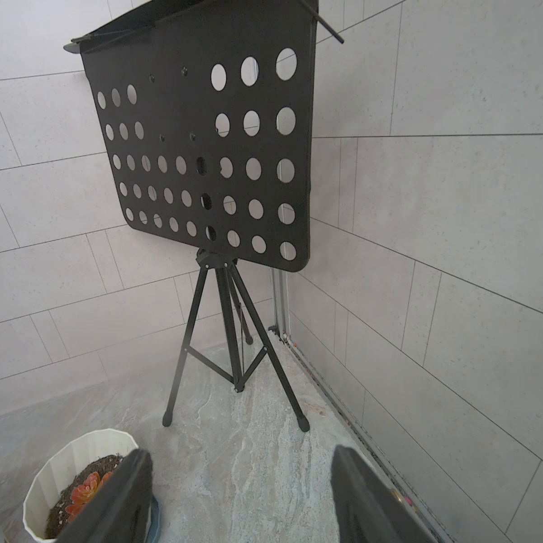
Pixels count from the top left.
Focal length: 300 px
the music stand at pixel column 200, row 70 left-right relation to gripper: left
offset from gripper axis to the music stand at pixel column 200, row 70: left 4.9 centimetres, up 13.9 centimetres
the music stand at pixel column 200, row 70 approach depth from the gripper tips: 34.9 centimetres
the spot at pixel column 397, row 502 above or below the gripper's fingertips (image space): below
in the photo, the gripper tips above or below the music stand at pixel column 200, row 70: below
